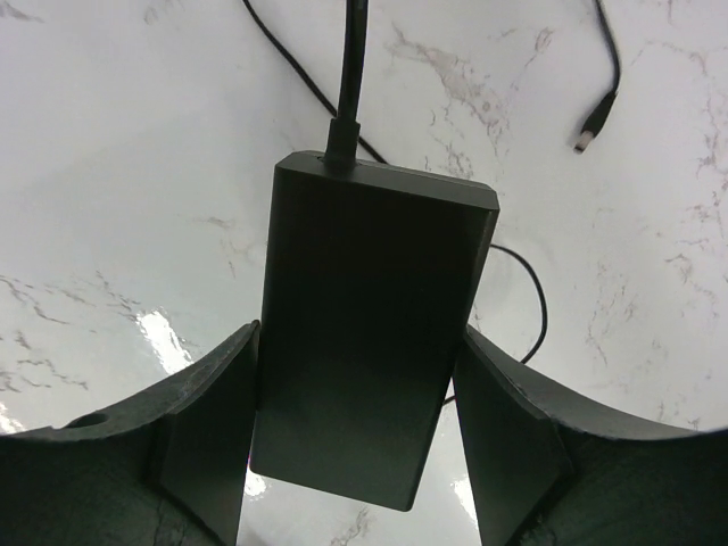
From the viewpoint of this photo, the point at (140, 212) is 20.2 cm away.
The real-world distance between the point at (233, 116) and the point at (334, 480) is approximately 15.8 cm.
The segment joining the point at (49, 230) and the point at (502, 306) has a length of 22.4 cm.
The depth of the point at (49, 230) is 19.7 cm.
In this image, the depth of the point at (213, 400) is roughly 9.5 cm.
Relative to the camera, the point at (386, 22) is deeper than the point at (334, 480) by 5.5 cm.
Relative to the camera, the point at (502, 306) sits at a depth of 24.2 cm.
